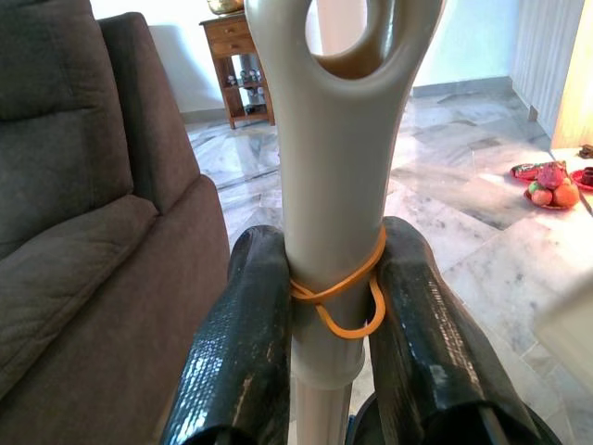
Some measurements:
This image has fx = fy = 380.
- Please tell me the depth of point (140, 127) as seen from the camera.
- 83.3 centimeters
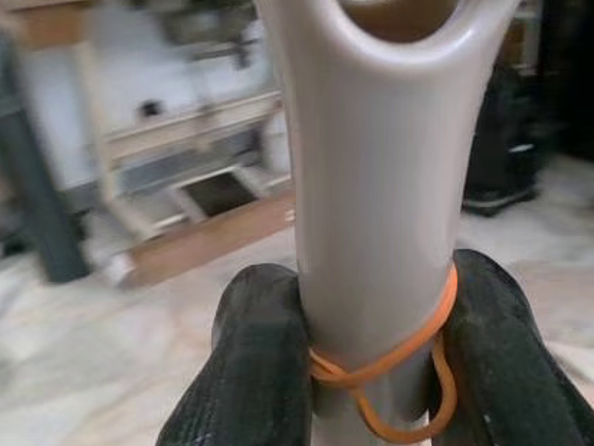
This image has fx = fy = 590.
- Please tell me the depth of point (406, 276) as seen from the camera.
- 7.2 centimeters
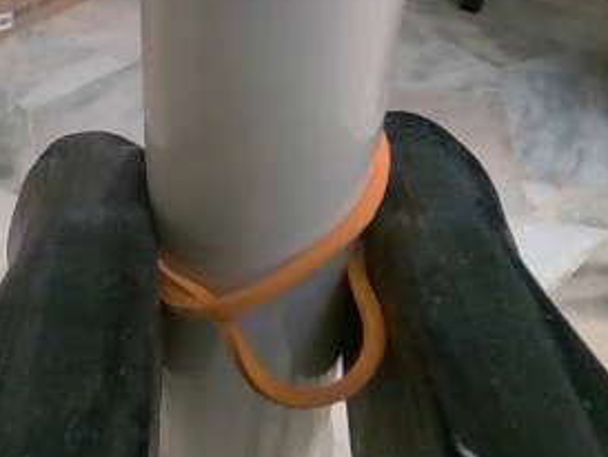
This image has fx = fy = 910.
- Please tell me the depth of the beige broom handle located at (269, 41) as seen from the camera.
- 6.9 centimeters
